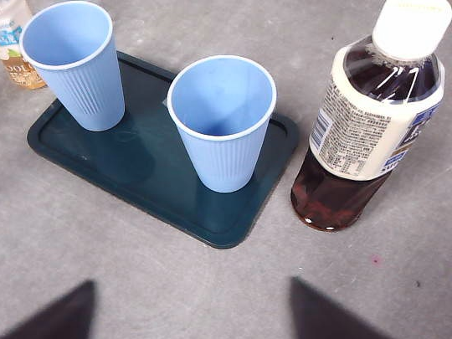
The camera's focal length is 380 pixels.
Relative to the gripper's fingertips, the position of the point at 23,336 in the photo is lower.
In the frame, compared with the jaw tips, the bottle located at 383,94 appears higher.
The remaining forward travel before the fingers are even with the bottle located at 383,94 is 9.6 centimeters.
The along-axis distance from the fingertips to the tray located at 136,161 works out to 28.2 centimeters.
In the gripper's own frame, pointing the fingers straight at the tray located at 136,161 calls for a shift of 5.8 centimeters left and 3.4 centimeters down.
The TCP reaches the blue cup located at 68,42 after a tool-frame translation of 12.1 centimeters left, 8.2 centimeters up and 30.1 centimeters forward.
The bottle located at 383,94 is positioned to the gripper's right.
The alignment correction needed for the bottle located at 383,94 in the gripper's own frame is 9.8 centimeters right and 5.2 centimeters up.
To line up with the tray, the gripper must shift left.
